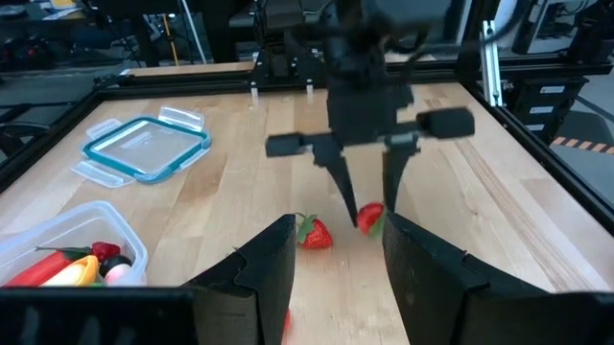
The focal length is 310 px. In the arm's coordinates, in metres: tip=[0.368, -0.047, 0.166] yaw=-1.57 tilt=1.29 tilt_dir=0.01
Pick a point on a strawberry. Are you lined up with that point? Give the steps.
Strawberry: at (314, 238)
Going straight down, the gripper lands: below the picture
Gap right in the picture: about -0.011 m
Gap up in the picture: about 0.133 m
Picture right, in the arm's axes = (cos(yaw), sin(yaw)) = (cos(-1.57), sin(-1.57)) = (0.001, -1.000)
Picture up, in the arm's axes = (-sin(yaw), cos(yaw)) = (1.000, 0.001)
Move = gap right * picture right + gap up * picture up = -0.011 * (0.001, -1.000) + 0.133 * (1.000, 0.001) = (0.133, 0.011) m
Target = tip + move = (0.368, -0.047) + (0.133, 0.011) = (0.501, -0.036) m
Length of the move = sqrt(0.133^2 + 0.011^2) = 0.133 m
Lined up (within 0.02 m)? 0.133 >= 0.02, so no
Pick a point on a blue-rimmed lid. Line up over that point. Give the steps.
Blue-rimmed lid: at (150, 148)
Going straight down, the gripper lands: below the picture
Gap right in the picture: about -0.255 m
Gap up in the picture: about 0.318 m
Picture right, in the arm's axes = (cos(yaw), sin(yaw)) = (cos(-1.57), sin(-1.57)) = (0.001, -1.000)
Picture up, in the arm's axes = (-sin(yaw), cos(yaw)) = (1.000, 0.001)
Move = gap right * picture right + gap up * picture up = -0.255 * (0.001, -1.000) + 0.318 * (1.000, 0.001) = (0.318, 0.255) m
Target = tip + move = (0.368, -0.047) + (0.318, 0.255) = (0.686, 0.208) m
Length of the move = sqrt(0.318^2 + 0.255^2) = 0.408 m
Lined up before the move (within 0.02 m)? 0.408 >= 0.02, so no
